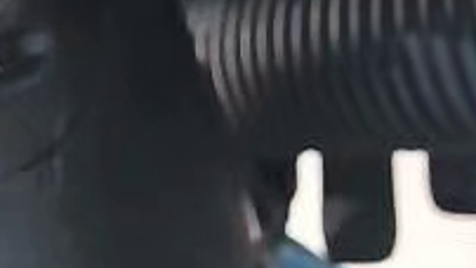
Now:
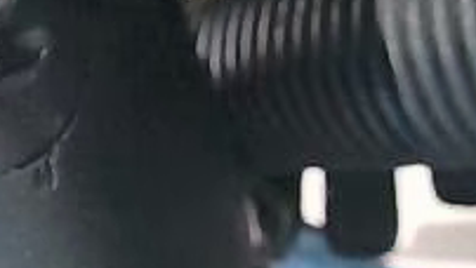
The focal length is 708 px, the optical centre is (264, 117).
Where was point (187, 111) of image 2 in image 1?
on the gripper
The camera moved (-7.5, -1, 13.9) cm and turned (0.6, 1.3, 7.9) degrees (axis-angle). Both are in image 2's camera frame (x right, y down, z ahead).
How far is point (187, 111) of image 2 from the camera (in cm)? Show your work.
In image 1: it moves with the camera, so can't triangulate
Estimated depth ≈ 7.1 cm
